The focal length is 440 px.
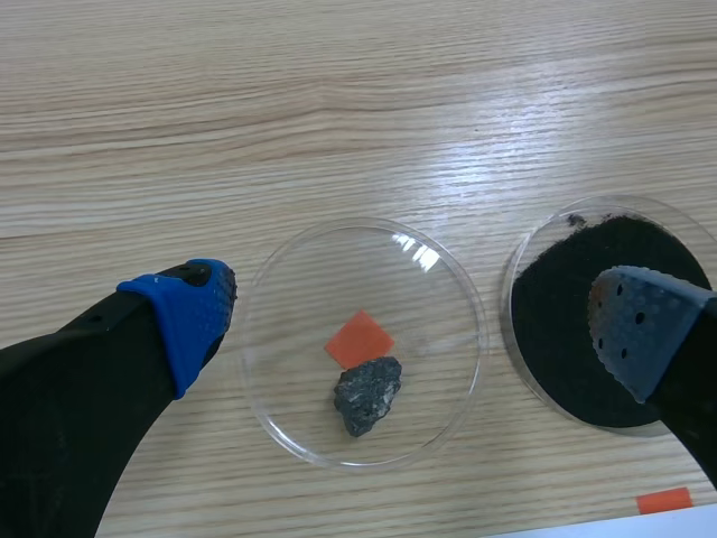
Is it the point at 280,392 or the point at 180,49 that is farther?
the point at 180,49

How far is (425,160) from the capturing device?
0.600 ft

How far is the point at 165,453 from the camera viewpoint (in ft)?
0.526

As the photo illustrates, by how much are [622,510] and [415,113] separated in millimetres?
174

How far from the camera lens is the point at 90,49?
0.621 feet

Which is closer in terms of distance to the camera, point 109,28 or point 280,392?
point 280,392

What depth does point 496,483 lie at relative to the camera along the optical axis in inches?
6.38

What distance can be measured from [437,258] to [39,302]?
157 millimetres

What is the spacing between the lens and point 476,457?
0.163 m

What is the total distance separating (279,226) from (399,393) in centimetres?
8.0

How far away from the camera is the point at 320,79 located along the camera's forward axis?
18.8 centimetres

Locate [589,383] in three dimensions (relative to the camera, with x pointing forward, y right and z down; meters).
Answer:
(0.165, 0.086, 0.040)

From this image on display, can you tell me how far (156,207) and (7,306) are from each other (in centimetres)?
6.8

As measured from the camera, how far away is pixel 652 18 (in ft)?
0.647

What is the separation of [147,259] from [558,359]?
16.4cm

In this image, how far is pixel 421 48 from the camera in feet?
0.625

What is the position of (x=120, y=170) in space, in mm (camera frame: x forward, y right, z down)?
(180, -100, -44)

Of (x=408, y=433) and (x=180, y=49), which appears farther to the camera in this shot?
(x=180, y=49)

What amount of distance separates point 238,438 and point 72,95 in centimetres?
15.9

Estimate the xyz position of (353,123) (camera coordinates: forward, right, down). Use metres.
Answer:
(0.184, -0.004, -0.064)

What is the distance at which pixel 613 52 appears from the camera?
0.194m
